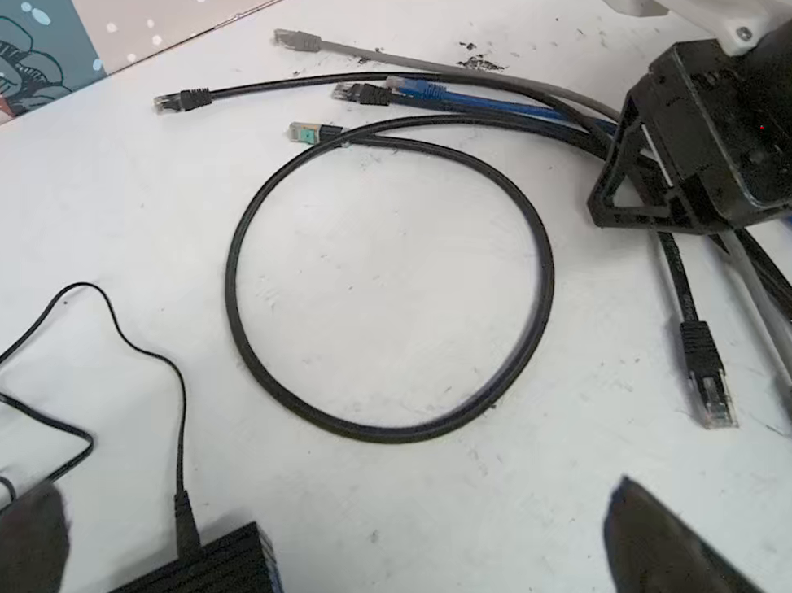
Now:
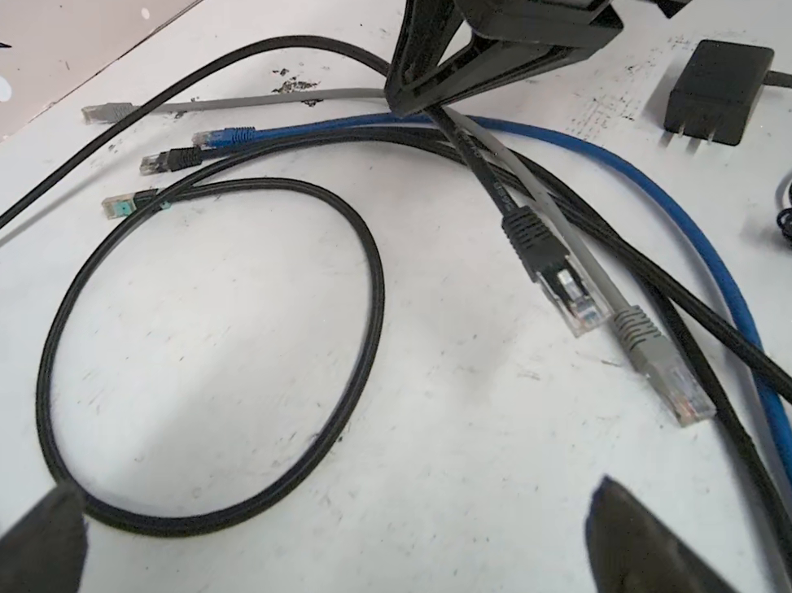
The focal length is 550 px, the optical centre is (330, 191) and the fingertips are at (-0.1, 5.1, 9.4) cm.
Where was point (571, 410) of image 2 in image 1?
[725, 458]
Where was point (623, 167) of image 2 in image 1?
out of view
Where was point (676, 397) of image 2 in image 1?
out of view
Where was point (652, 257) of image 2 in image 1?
out of view
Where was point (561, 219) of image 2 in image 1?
[752, 274]
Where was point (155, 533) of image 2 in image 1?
[319, 424]
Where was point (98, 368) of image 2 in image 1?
[275, 271]
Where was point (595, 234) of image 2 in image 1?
[783, 302]
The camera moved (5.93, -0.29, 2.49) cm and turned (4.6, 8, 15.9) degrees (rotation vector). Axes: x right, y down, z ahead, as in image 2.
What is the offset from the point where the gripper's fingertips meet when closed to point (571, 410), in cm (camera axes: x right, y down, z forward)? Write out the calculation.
Same point in image 1: (725, 458)
Lens distortion: small
With the camera's turn undone = (725, 458) rotated by (-4.6, -8, -15.9) degrees = (688, 383)
Disparity in x = 688 - 571 = 117 px
Pixels from centre = 688 - 330 = 358 px
Depth = (focal length * move right - pixels from centre * move ahead) / disparity = (550 * 5.93 - 358 * 2.49) / 117 = (3261.5 - 891.42) / 117 = 2370.08 / 117 = 20.3 cm
Right of the camera ≈ 8.9 cm
Down from the camera ≈ 7.6 cm
From the fingertips = (right, down, depth) - fingertips = (8.9, 7.6, 20.3) - (-0.1, 5.1, 9.4) = (9.0, 2.5, 10.9) cm
Would the fingertips close on that exact spot? no
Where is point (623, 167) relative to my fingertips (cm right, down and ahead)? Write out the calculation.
Same point in image 1: out of view, so can't triangulate
Depth by eye ≈ 27.6 cm
Right of the camera = (x - centre x) * depth / focal length = (623 - 330) * 27.6 / 550 = 14.7 cm
Down from the camera = (y - centre y) * depth / focal length = (167 - 191) * 27.6 / 550 = -1.2 cm
From the fingertips = (right, down, depth) - fingertips = (14.7, -1.2, 27.6) - (-0.1, 5.1, 9.4) = (14.8, -6.3, 18.2) cm
Would the fingertips close on that exact spot? no
